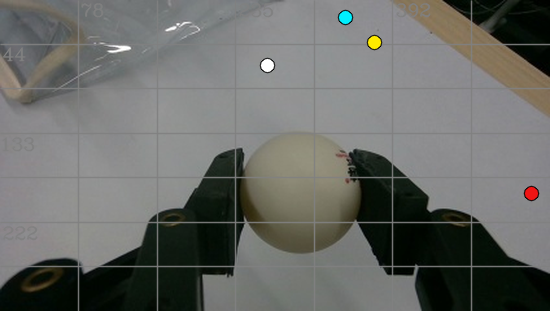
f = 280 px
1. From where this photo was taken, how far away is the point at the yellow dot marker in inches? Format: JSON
{"result_in": 10.8}
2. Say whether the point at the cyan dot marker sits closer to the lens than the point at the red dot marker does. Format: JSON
{"result": false}
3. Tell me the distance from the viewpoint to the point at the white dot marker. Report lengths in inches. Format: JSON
{"result_in": 9.6}
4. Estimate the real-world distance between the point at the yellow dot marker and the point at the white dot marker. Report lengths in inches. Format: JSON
{"result_in": 4.4}
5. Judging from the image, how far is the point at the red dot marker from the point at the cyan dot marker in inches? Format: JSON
{"result_in": 8.8}
